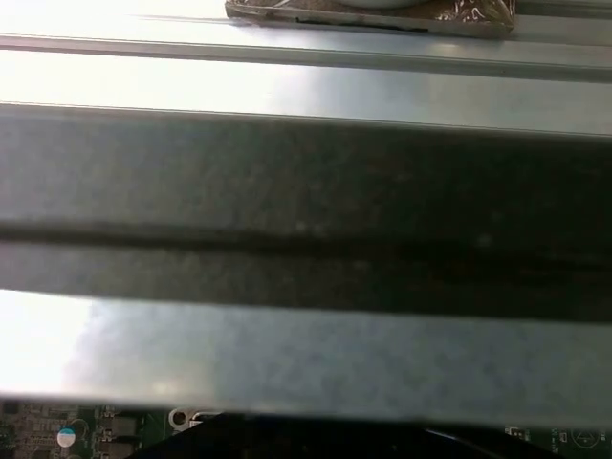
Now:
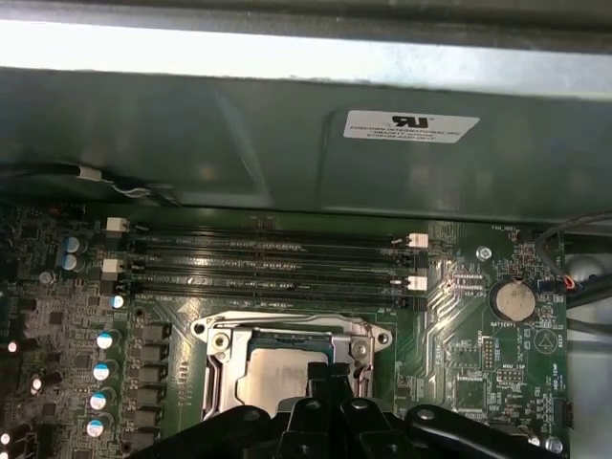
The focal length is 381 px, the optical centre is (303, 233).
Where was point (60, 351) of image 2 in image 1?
[16, 445]
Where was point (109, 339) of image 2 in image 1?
[72, 436]
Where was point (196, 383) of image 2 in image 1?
out of view
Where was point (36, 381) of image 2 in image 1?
out of view
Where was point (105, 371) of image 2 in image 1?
out of view
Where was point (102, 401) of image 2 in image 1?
out of view
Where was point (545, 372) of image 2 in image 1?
out of view
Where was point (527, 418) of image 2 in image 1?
out of view
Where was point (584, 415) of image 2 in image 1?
out of view
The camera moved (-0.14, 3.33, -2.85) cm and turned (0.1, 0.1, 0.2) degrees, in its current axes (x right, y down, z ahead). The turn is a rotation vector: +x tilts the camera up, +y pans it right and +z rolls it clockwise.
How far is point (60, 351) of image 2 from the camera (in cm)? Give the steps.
Same point in image 1: (16, 445)
Lens distortion: small
Corrected for the turn = (16, 445) rotated by (-0.1, -0.1, -0.2) degrees = (15, 447)
Parallax in y = 447 - 351 = 96 px
Pixels from centre = 447 - 233 = 214 px
Depth = (focal length · move down - pixels from centre · move ahead) / parallax = (381 · 3.33 - 214 · (-2.85)) / 96 = (1268.73 - (-609.9)) / 96 = 1878.63 / 96 = 19.6 cm
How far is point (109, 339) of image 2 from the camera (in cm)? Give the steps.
Same point in image 1: (72, 436)
Lens distortion: small
Corrected for the turn = (72, 436) rotated by (-0.1, -0.1, -0.2) degrees = (72, 438)
Parallax in y = 438 - 339 = 99 px
Pixels from centre = 438 - 233 = 205 px
Depth = (focal length · move down - pixels from centre · move ahead) / parallax = (381 · 3.33 - 205 · (-2.85)) / 99 = (1268.73 - (-584.25)) / 99 = 1852.98 / 99 = 18.7 cm
